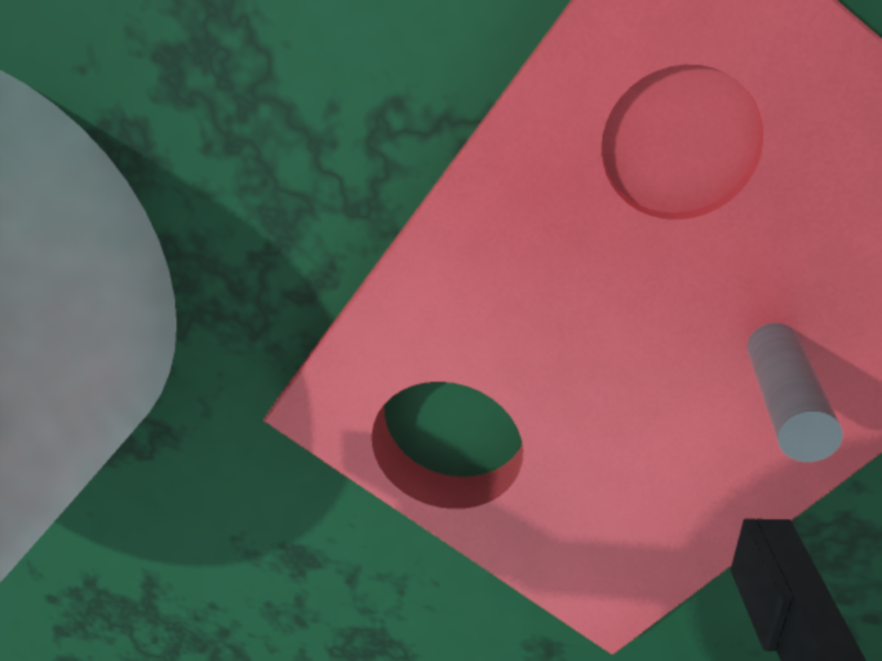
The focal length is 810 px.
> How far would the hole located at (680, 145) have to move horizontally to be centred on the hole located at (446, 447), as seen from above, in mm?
79
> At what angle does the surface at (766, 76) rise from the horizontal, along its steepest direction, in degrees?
0
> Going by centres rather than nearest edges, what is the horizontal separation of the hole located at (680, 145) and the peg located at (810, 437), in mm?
43
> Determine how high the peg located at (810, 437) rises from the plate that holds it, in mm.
30
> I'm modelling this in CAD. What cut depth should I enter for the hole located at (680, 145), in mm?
4
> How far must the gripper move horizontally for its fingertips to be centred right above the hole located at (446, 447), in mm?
22
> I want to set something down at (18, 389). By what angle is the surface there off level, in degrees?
90
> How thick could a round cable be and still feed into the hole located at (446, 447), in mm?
33
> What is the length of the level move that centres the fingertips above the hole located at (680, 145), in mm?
63
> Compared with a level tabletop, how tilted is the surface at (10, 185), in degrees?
89
